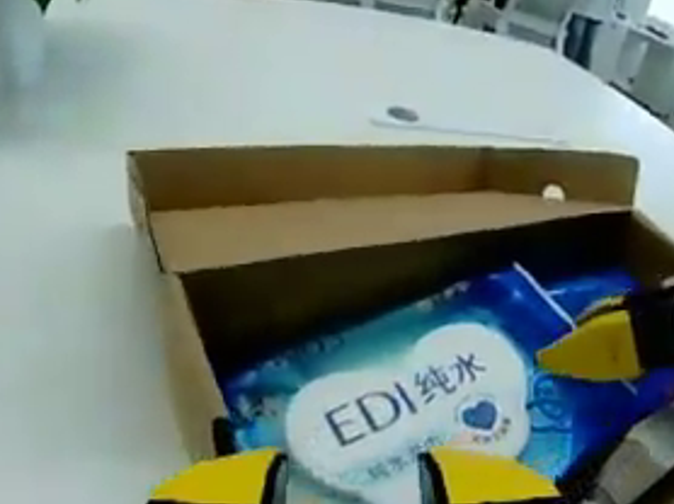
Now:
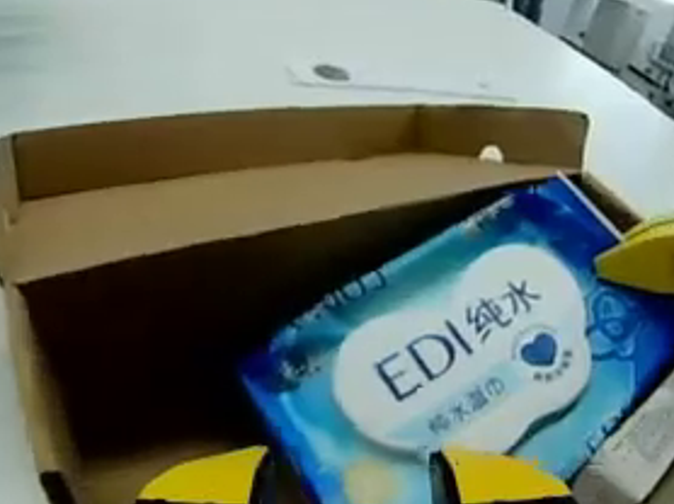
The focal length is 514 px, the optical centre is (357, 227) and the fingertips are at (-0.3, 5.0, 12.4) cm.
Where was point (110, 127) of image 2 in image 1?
[215, 150]
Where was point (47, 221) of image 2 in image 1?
[177, 228]
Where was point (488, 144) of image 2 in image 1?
[550, 183]
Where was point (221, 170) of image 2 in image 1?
[316, 197]
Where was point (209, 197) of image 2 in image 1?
[314, 217]
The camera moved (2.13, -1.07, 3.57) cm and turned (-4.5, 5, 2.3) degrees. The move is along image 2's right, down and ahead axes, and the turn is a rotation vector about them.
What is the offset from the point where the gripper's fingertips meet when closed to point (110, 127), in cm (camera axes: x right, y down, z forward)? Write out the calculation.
Same point in image 1: (215, 150)
Lens distortion: too large to triangulate
Estimated depth ~ 26.8 cm
Right of the camera ~ -14.3 cm
Down from the camera ~ -5.8 cm
Offset = (right, down, depth) - fingertips = (-14.3, -5.8, 26.8) - (-0.3, 5.0, 12.4) = (-14.0, -10.8, 14.4) cm
Between the fingers? no
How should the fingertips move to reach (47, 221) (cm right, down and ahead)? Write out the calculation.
Same point in image 1: (177, 228)
Lens distortion: too large to triangulate
Estimated depth ~ 20.0 cm
Right of the camera ~ -13.9 cm
Down from the camera ~ -0.3 cm
Offset = (right, down, depth) - fingertips = (-13.9, -0.3, 20.0) - (-0.3, 5.0, 12.4) = (-13.6, -5.3, 7.6) cm
Between the fingers? no
